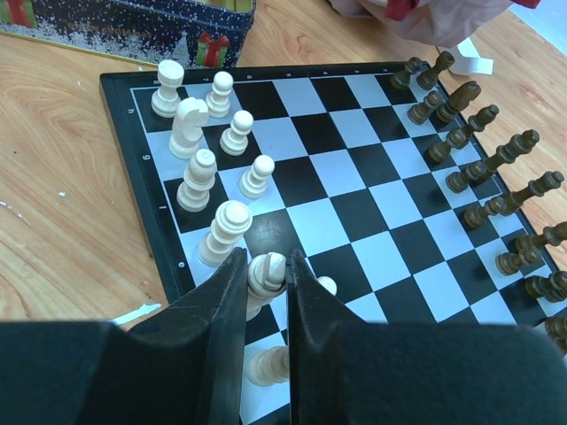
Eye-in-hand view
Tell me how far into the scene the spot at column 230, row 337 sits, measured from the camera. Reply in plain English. The depth of the spot at column 230, row 337 is 3.4 inches.
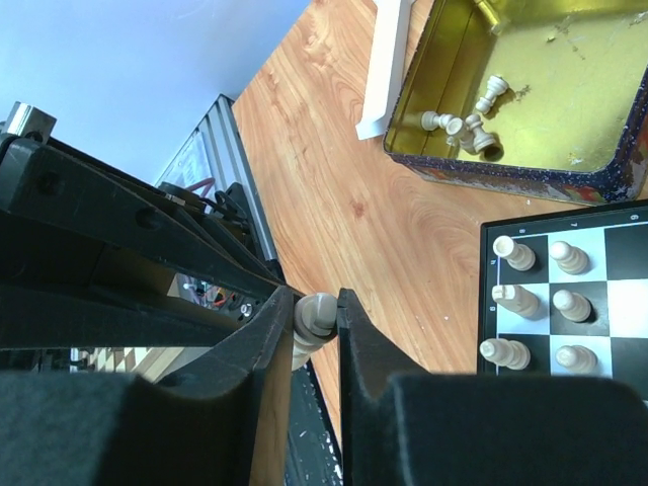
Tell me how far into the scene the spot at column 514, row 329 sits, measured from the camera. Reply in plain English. The depth of the spot at column 514, row 329 is 10.7 inches.
